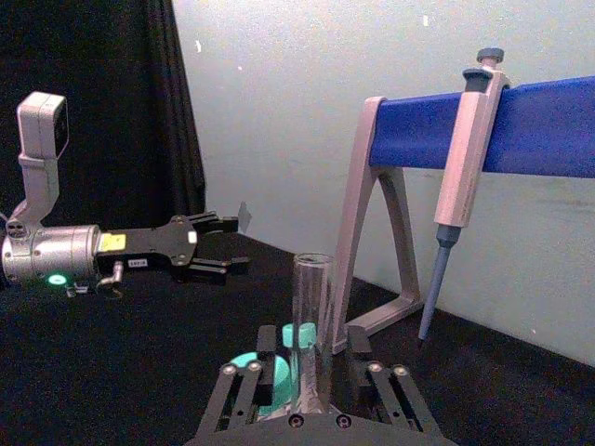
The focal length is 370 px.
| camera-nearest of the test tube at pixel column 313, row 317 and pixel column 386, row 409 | pixel column 386, row 409 |
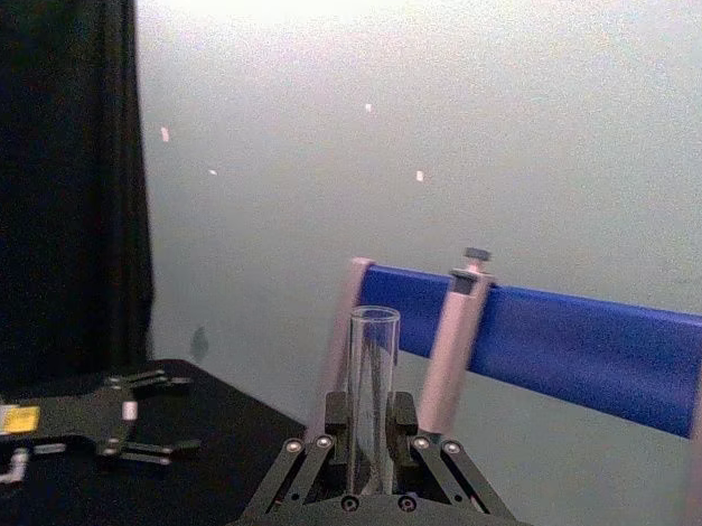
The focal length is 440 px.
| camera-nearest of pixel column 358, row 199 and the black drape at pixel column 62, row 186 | pixel column 358, row 199 |
